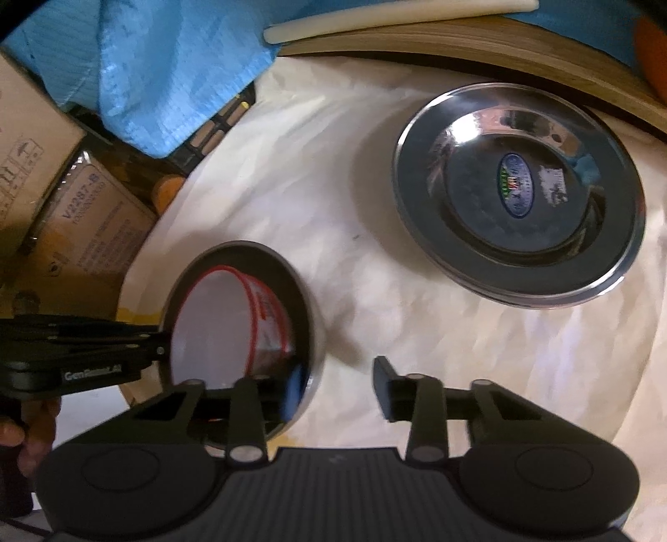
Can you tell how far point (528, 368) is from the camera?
Relative to the camera, point (528, 368) sits at a depth of 13.4 centimetres.
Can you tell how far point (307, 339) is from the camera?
Relative to the camera, point (307, 339) sits at a depth of 14.4 centimetres.
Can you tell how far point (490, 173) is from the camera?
Relative to the camera, point (490, 173) sits at a depth of 17.0 centimetres.
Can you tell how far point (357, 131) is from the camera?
Relative to the camera, point (357, 131) sits at a depth of 23.0 centimetres.
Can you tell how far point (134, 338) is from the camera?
Relative to the camera, point (134, 338) sits at a depth of 15.0 centimetres.
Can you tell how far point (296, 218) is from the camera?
Relative to the camera, point (296, 218) sits at a depth of 22.4 centimetres.
